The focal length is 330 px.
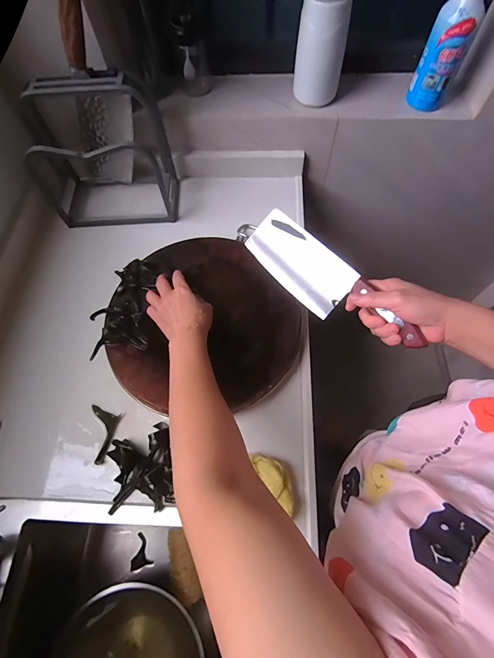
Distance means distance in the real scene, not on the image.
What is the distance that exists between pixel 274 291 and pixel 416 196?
1.660 ft

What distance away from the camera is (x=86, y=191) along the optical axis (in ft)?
2.312

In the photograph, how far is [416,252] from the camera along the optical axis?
3.159ft

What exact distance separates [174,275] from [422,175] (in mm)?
600

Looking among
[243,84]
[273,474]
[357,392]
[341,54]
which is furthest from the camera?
[357,392]

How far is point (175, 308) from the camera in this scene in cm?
45.9

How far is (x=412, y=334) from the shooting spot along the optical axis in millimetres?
393

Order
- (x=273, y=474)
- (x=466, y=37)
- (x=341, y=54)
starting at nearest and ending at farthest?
(x=273, y=474)
(x=466, y=37)
(x=341, y=54)

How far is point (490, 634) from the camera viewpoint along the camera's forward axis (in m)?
0.148

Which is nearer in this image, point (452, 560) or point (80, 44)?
point (452, 560)

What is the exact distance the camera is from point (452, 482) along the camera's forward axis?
0.811 feet

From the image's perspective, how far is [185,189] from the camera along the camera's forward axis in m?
0.698

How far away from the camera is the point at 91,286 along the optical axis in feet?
2.296

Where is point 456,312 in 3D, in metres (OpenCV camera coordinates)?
(0.230, -0.018, 0.365)

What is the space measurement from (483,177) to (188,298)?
73.0cm

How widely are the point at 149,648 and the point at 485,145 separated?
1.069 meters

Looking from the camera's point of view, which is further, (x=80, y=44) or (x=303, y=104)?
(x=303, y=104)

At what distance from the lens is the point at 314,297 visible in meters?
0.455

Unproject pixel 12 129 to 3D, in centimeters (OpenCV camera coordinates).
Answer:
(-41.6, -35.4, 59.0)

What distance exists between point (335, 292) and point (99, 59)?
532 mm

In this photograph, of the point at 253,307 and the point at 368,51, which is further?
the point at 368,51

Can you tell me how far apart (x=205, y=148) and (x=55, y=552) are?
0.825 meters

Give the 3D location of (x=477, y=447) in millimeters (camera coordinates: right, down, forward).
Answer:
(193, 100, 279)
